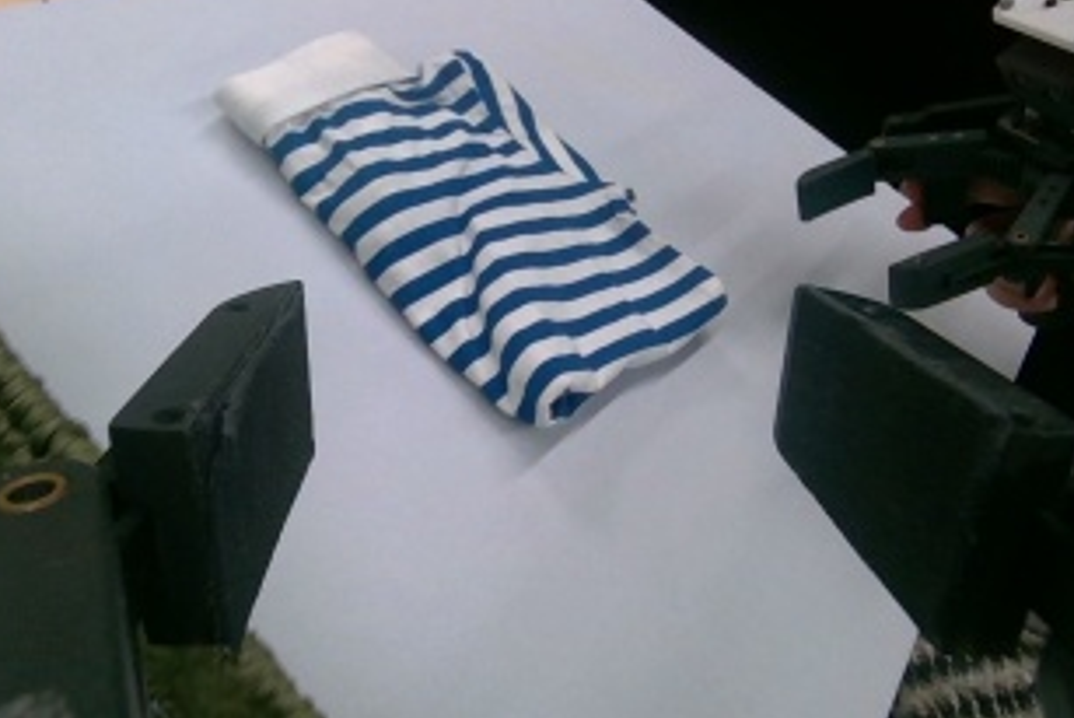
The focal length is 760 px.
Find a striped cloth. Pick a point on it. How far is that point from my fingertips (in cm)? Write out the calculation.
Where the fingertips would meet: pixel (537, 369), depth ≈ 11.2 cm
Striped cloth: pixel (509, 246), depth ≈ 34.2 cm
Ahead = object depth − fingertip depth = 34.2 − 11.2 = 23.0 cm
Right of the fingertips ≈ 0.9 cm
Down from the fingertips ≈ -4.1 cm
Straight-line distance = √(ahead² + right² + down²) = √(23.0² + 0.9² + (-4.1)²) = 23.4 cm
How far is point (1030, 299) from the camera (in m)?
0.349
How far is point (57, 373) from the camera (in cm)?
26.8
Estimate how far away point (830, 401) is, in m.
0.091
